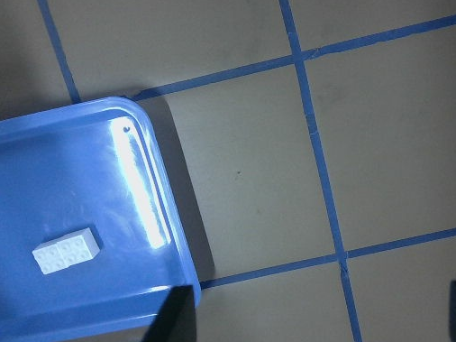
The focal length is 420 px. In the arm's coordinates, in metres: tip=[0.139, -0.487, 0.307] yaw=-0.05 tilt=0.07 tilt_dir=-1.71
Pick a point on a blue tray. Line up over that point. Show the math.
Blue tray: at (81, 167)
Spot straight below the gripper: (301, 143)
Gap right in the picture ≈ -0.249 m
Gap up in the picture ≈ -0.023 m
Picture right, in the arm's axes = (cos(yaw), sin(yaw)) = (cos(-0.05), sin(-0.05)) = (0.999, -0.050)
Picture up, in the arm's axes = (-sin(yaw), cos(yaw)) = (0.050, 0.999)
Move = gap right × picture right + gap up × picture up = -0.249 × (0.999, -0.050) + (-0.023) × (0.050, 0.999) = (-0.250, -0.011) m
Goal = tip + move = (0.139, -0.487) + (-0.250, -0.011) = (-0.111, -0.498) m
Length of the move = √((-0.250)² + (-0.011)²) = 0.250 m
Lined up to begin with (within 0.02 m)? 0.250 ≥ 0.02, so no
